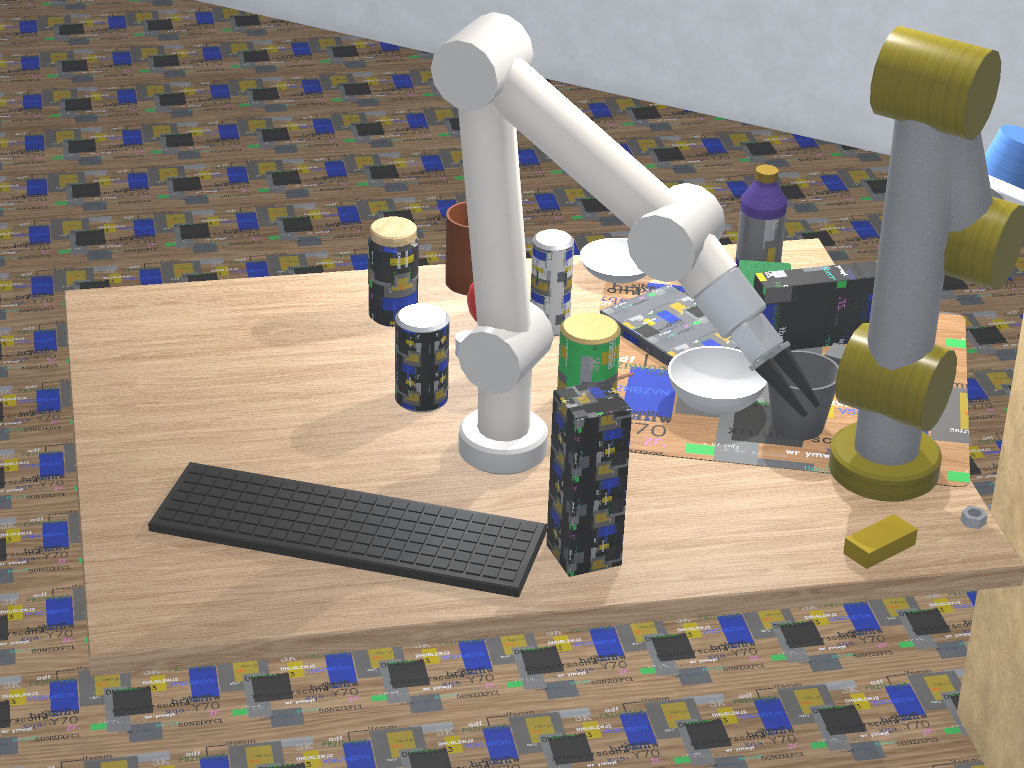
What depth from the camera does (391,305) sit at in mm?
3058

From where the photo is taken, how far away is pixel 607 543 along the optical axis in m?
2.627

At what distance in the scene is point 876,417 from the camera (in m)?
2.749

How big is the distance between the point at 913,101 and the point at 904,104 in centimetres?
1.3

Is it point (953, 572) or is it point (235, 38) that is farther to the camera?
point (235, 38)

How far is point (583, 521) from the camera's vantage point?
8.520 feet

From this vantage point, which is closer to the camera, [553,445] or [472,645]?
[553,445]

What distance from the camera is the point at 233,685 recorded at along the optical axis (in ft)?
12.747

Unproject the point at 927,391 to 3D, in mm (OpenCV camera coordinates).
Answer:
(474, 9, 2691)

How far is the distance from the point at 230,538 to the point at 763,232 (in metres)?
0.925

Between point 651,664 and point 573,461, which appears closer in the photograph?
point 573,461

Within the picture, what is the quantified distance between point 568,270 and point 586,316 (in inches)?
5.64

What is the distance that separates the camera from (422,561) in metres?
2.620

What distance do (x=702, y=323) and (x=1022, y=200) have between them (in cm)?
49.0

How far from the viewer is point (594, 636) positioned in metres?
4.024

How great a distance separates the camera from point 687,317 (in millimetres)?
3088

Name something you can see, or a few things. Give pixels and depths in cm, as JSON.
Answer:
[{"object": "book", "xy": [665, 323], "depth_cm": 307.3}, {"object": "keyboard", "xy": [351, 529], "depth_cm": 266.7}]

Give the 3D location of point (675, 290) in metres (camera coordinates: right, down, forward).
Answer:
(0.218, -0.125, 3.147)
